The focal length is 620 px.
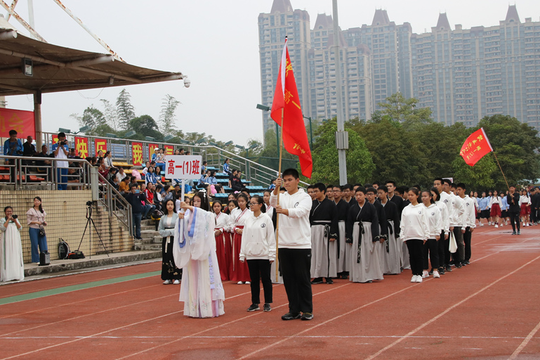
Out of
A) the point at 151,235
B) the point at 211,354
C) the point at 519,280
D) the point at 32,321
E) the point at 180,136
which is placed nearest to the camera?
the point at 211,354

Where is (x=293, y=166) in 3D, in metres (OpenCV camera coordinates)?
(1.47, -0.86, 39.23)

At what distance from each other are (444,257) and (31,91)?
548 inches

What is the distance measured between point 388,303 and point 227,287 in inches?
160

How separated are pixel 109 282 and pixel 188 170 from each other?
19.6ft

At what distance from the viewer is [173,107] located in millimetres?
66626

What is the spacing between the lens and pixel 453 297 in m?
9.84

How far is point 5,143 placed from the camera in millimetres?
17674

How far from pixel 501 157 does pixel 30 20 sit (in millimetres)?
37315

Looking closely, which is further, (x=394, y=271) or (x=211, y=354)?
(x=394, y=271)

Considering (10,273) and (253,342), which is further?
(10,273)

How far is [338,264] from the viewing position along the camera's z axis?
13.0m

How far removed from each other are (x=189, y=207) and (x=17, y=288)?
6.45 metres

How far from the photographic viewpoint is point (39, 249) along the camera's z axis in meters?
16.5

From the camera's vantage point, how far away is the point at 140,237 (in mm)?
21095

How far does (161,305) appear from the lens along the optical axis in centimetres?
1029

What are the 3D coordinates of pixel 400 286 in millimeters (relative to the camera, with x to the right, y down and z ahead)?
(2425, 1975, 11488)

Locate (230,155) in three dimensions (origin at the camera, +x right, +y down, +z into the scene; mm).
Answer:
(-2081, -1318, 32943)

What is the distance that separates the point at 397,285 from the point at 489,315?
3615 mm

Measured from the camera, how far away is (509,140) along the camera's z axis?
160 feet

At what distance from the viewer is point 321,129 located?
41.7 meters

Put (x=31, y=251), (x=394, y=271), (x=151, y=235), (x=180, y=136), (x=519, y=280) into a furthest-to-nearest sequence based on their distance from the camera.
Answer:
1. (x=180, y=136)
2. (x=151, y=235)
3. (x=31, y=251)
4. (x=394, y=271)
5. (x=519, y=280)

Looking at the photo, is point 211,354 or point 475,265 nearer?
point 211,354
